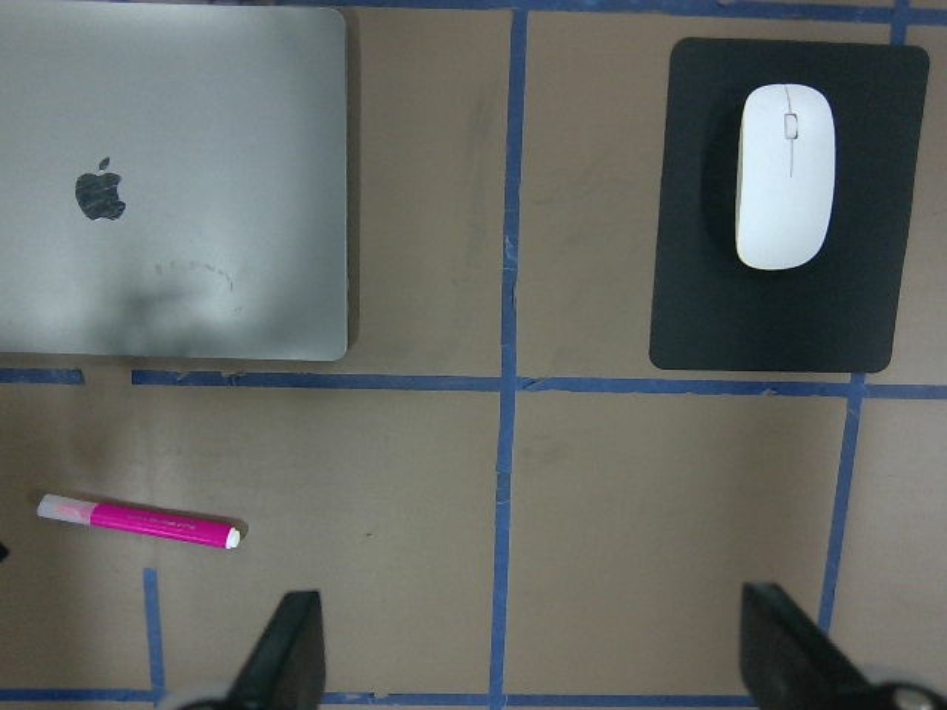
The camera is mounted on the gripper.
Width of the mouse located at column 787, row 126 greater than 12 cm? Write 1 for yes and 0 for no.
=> 0
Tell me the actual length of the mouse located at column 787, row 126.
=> Roughly 11.0 cm.
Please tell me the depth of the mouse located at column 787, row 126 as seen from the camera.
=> Roughly 40.7 cm.
